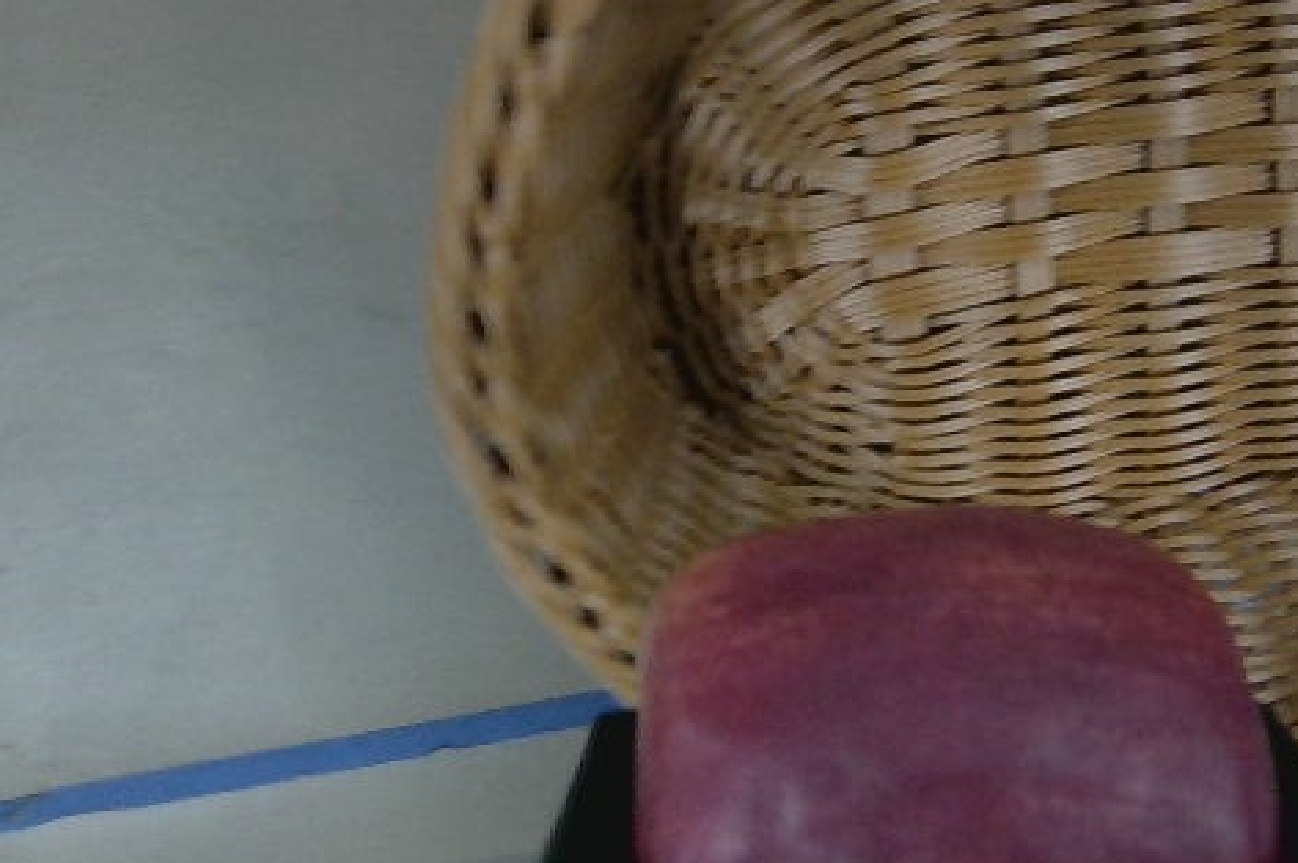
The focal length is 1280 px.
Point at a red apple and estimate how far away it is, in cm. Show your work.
Position in the image: (961, 732)
Edges: (642, 736), (1263, 736)
Apparent span = 1263 - 642 = 621 px
Actual span ≈ 6.3 cm
Distance = focal length × actual span / apparent span = 1280 × 6.3 / 621 = 13.0 cm
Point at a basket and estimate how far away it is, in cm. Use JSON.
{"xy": [1120, 86], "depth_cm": 29.1}
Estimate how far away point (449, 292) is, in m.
0.225
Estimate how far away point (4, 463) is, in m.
0.288
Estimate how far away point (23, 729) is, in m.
0.308
